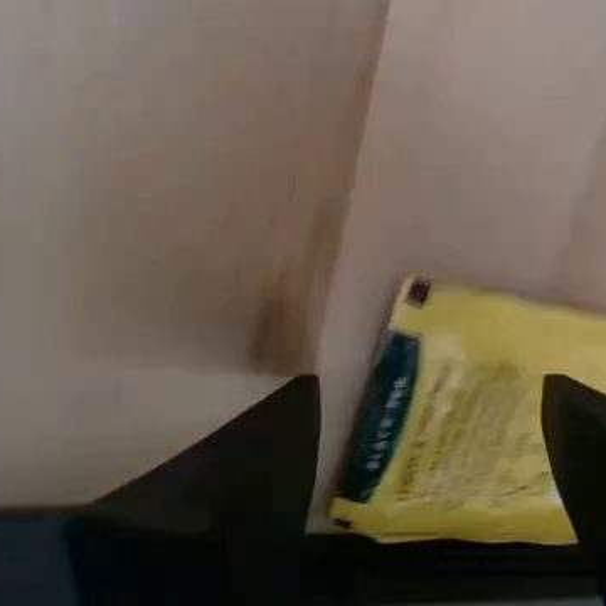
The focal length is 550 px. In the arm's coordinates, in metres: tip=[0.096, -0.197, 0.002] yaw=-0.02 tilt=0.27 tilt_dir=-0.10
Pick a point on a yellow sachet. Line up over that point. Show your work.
Yellow sachet: pixel (505, 440)
Going straight down, the gripper lands at: (420, 382)
Offset right in the image ≈ 0.021 m
Offset up in the image ≈ -0.019 m
Image right, in the arm's axes = (cos(yaw), sin(yaw)) = (cos(-0.02), sin(-0.02)) = (1.000, -0.020)
Image up, in the arm's axes = (-sin(yaw), cos(yaw)) = (0.020, 1.000)
Move = offset right × image right + offset up × image up = 0.021 × (1.000, -0.020) + (-0.019) × (0.020, 1.000) = (0.021, -0.019) m
New position = tip + move = (0.096, -0.197) + (0.021, -0.019) = (0.117, -0.216) m
Distance to move = √(0.021² + (-0.019)²) = 0.028 m
Already lined up (within 0.02 m)? 0.028 ≥ 0.02, so no
